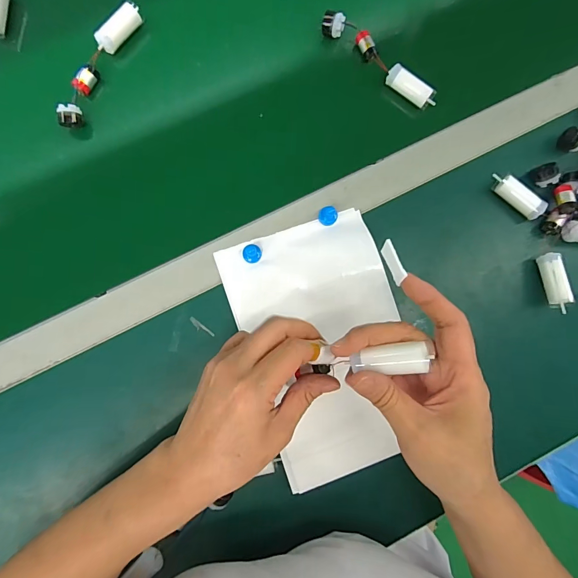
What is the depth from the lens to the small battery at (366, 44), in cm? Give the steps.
Edges: (358, 32), (373, 59)
Real size across the view ≈ 3.3 cm
Size in the image = √((373 - 358)² + (59 - 32)²) = 31 px
Focal length ≈ 360 px
Depth = focal length × real size / size in the image = 360 × 3.3 / 31 = 38.3 cm
